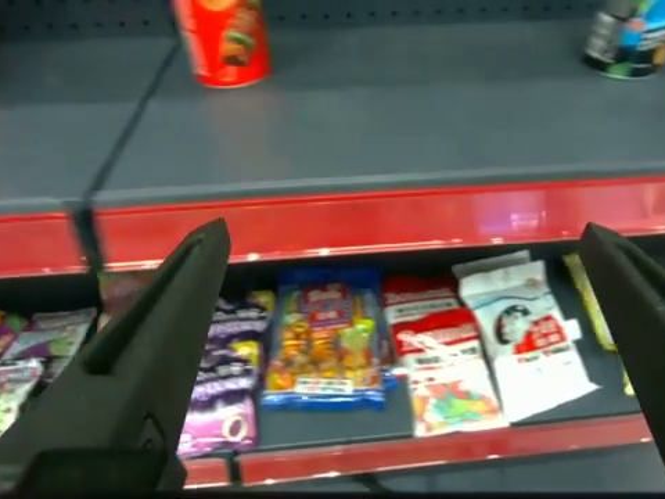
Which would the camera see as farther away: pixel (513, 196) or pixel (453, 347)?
pixel (453, 347)
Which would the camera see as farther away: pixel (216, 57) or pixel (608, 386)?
pixel (608, 386)
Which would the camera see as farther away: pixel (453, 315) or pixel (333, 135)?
pixel (453, 315)
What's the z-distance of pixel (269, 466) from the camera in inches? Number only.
23.1
